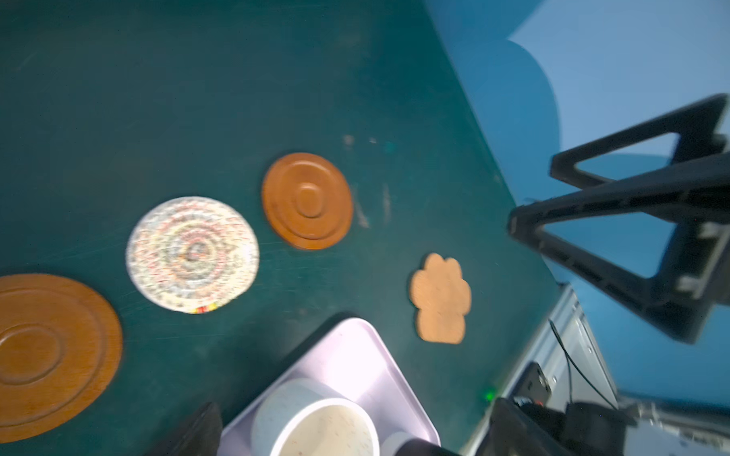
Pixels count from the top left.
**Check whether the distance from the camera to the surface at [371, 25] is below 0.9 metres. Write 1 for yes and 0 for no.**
1

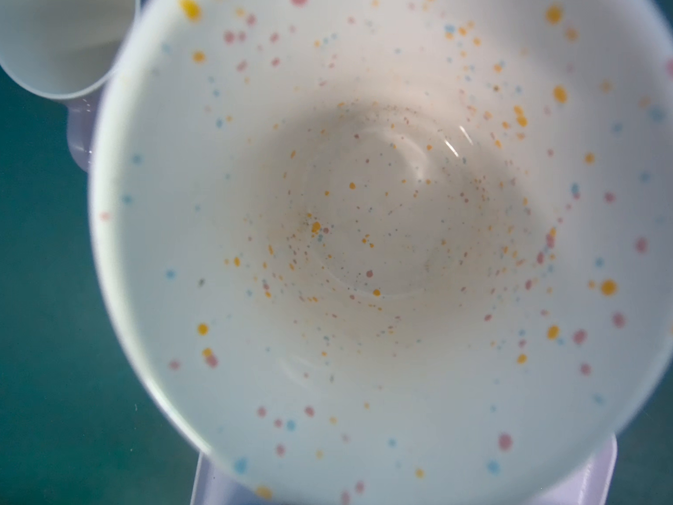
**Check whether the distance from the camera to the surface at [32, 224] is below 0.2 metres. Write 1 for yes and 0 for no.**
0

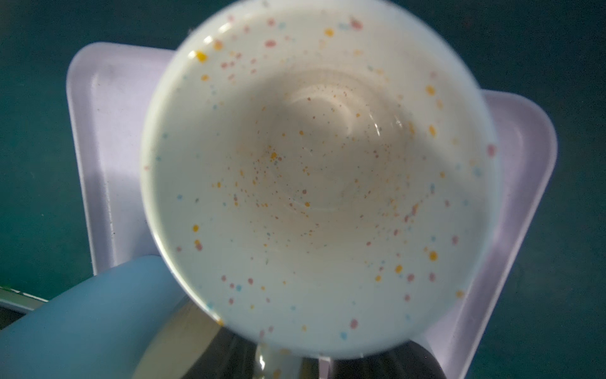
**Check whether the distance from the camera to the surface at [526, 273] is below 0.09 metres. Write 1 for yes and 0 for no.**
0

